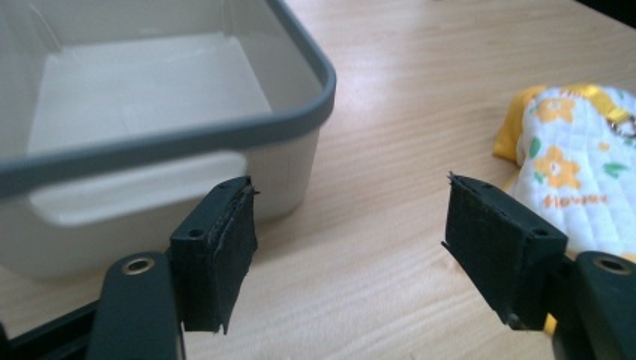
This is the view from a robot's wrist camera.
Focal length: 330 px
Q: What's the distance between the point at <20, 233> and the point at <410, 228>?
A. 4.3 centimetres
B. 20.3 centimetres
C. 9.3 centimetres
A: B
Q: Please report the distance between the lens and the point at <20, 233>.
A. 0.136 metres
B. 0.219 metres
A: A
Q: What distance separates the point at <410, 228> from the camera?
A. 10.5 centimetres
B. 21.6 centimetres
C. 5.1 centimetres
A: B
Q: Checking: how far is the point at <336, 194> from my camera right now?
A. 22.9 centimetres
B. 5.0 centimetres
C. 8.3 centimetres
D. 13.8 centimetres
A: A
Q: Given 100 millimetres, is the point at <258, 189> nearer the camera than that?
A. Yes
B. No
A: B
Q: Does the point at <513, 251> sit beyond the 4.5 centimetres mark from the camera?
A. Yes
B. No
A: A
